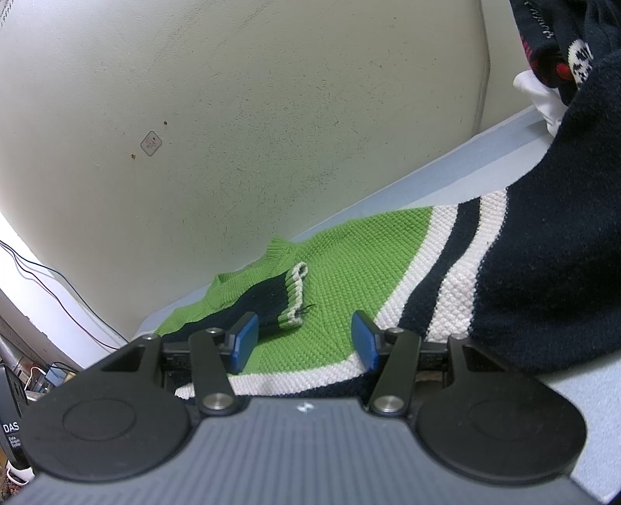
**Is point (210, 388) or point (104, 437) the nearer one? Reply in plain English.**
Weighing point (210, 388) against point (104, 437) for camera distance, the nearer is point (104, 437).

**what is distance between point (247, 437) and point (210, 388)
Roughly is fine. Reply in plain English.**
Point (247, 437) and point (210, 388) are 0.02 m apart.

**Work out how far point (428, 489) is from the camera's viewpoint. Roughly is fine. Reply in plain English.**
The estimated depth of point (428, 489) from the camera is 0.04 m.

**Where along the depth axis is point (400, 415), counting from the camera? Roughly is fine. Reply in plain English.**
The range from the camera to point (400, 415) is 0.06 m.

**Depth estimate for point (247, 437), please. Roughly is fine. Reply in plain English.**
Point (247, 437) appears at a camera distance of 0.05 m.

**the depth at point (122, 410)? Roughly is fine. Reply in plain English.**
Point (122, 410) sits 0.05 m from the camera.

**I want to know how far point (485, 452) is from the camera. Roughly is fine. Reply in plain English.**
Point (485, 452) is at a depth of 0.04 m.

